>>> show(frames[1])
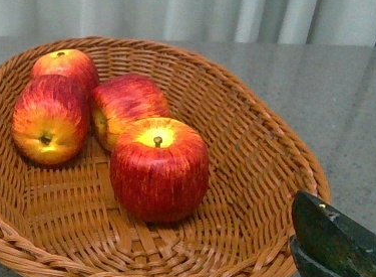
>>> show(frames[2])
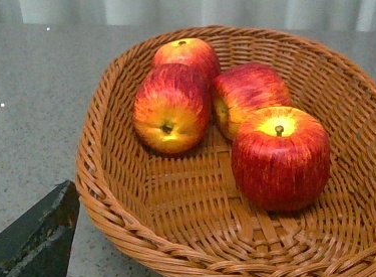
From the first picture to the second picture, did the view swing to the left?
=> yes
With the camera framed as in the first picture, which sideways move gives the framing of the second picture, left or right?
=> left
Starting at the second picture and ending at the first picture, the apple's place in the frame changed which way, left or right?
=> left
